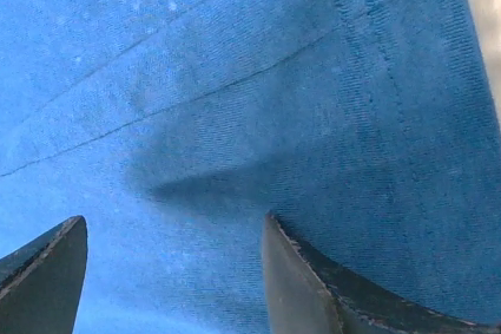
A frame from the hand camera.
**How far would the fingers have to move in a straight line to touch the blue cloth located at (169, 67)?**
approximately 51 mm

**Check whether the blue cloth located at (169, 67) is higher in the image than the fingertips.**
yes

